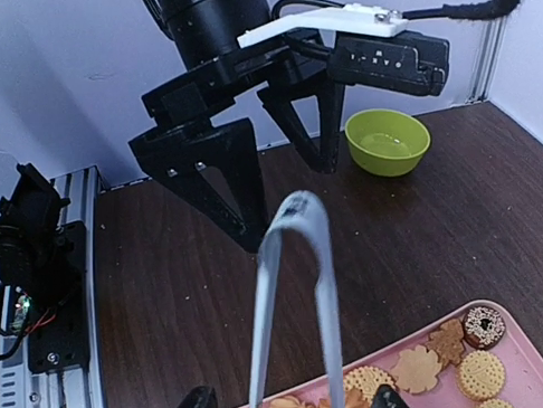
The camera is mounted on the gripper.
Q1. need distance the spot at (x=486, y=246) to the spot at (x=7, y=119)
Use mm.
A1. Straight line: 654 mm.

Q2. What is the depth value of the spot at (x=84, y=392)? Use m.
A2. It's roughly 0.299 m from the lens.

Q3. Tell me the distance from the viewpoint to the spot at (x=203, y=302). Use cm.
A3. 37.1 cm.

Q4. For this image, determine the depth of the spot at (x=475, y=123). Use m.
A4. About 0.573 m.

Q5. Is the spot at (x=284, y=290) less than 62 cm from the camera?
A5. Yes

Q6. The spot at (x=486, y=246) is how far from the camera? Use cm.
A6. The depth is 39.3 cm.

